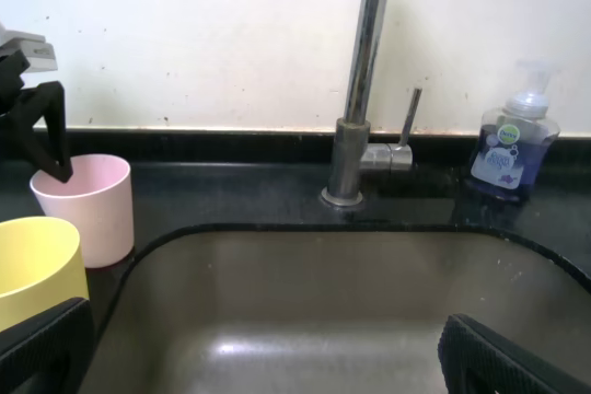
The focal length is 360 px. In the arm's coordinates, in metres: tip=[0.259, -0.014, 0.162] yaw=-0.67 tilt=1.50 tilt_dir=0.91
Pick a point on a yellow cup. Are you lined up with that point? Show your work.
Yellow cup: pixel (9, 273)
Spot straight below the gripper: below the picture
Offset right in the picture ≈ -0.176 m
Offset up in the picture ≈ 0.103 m
Picture right, in the arm's axes = (cos(yaw), sin(yaw)) = (cos(-0.67), sin(-0.67)) = (0.784, -0.621)
Picture up, in the arm's axes = (-sin(yaw), cos(yaw)) = (0.621, 0.784)
Move = offset right * picture right + offset up * picture up = -0.176 * (0.784, -0.621) + 0.103 * (0.621, 0.784) = (-0.074, 0.190) m
Target = tip + move = (0.259, -0.014) + (-0.074, 0.190) = (0.185, 0.176) m
Distance to move = sqrt((-0.074)^2 + 0.190^2) = 0.204 m
Lined up (within 0.02 m)? 0.204 >= 0.02, so no
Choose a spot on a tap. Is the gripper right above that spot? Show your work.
Tap: pixel (357, 154)
Spot straight below the gripper: below the picture
Offset right in the picture ≈ 0.092 m
Offset up in the picture ≈ 0.299 m
Picture right, in the arm's axes = (cos(yaw), sin(yaw)) = (cos(-0.67), sin(-0.67)) = (0.784, -0.621)
Picture up, in the arm's axes = (-sin(yaw), cos(yaw)) = (0.621, 0.784)
Move = offset right * picture right + offset up * picture up = 0.092 * (0.784, -0.621) + 0.299 * (0.621, 0.784) = (0.258, 0.177) m
Target = tip + move = (0.259, -0.014) + (0.258, 0.177) = (0.517, 0.163) m
Distance to move = sqrt(0.258^2 + 0.177^2) = 0.313 m
Lined up (within 0.02 m)? 0.313 >= 0.02, so no
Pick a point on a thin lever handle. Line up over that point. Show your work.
Thin lever handle: pixel (417, 93)
Spot straight below the gripper: below the picture
Offset right in the picture ≈ 0.153 m
Offset up in the picture ≈ 0.320 m
Picture right, in the arm's axes = (cos(yaw), sin(yaw)) = (cos(-0.67), sin(-0.67)) = (0.784, -0.621)
Picture up, in the arm's axes = (-sin(yaw), cos(yaw)) = (0.621, 0.784)
Move = offset right * picture right + offset up * picture up = 0.153 * (0.784, -0.621) + 0.320 * (0.621, 0.784) = (0.319, 0.156) m
Target = tip + move = (0.259, -0.014) + (0.319, 0.156) = (0.578, 0.142) m
Distance to move = sqrt(0.319^2 + 0.156^2) = 0.355 m
Lined up to begin with (within 0.02 m)? 0.355 >= 0.02, so no
